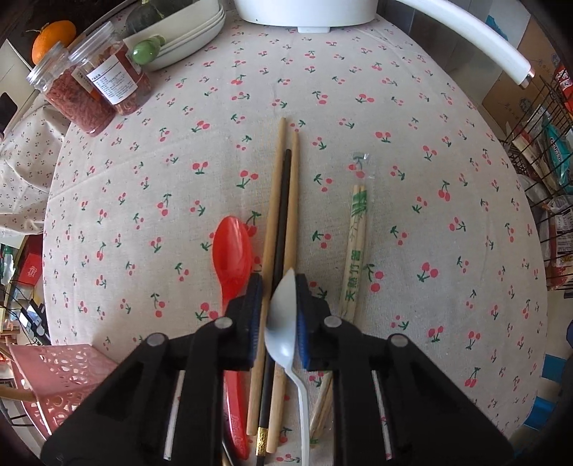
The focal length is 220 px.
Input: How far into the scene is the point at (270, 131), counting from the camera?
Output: About 165 mm
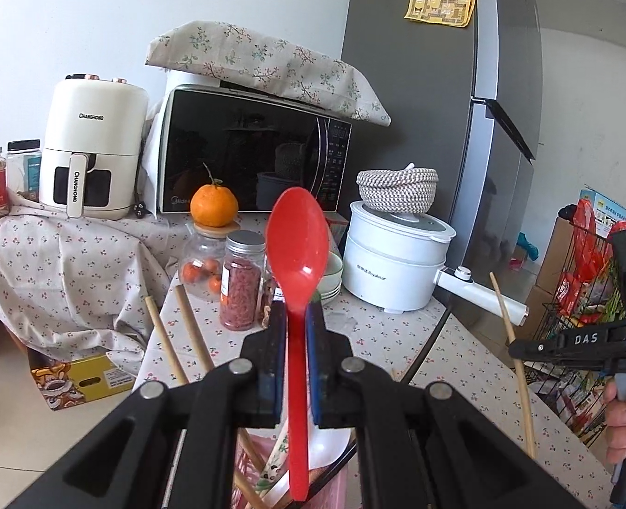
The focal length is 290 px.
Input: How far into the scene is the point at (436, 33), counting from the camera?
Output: About 589 mm
